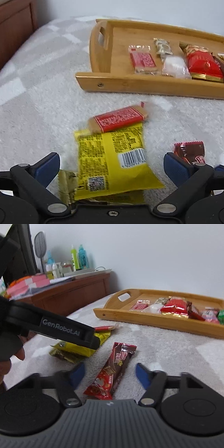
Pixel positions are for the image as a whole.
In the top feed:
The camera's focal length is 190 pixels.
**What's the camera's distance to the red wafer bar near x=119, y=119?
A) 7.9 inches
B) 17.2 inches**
A) 7.9 inches

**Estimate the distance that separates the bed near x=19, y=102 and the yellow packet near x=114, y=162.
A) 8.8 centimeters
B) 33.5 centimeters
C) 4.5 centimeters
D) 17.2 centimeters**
D) 17.2 centimeters

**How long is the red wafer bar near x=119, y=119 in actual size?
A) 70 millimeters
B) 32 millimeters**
A) 70 millimeters

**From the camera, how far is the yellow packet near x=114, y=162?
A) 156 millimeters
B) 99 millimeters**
A) 156 millimeters

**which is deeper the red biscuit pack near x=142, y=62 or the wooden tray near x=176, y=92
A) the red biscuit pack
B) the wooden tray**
A) the red biscuit pack

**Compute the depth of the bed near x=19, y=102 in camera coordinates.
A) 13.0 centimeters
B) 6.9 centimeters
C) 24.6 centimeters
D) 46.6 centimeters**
C) 24.6 centimeters

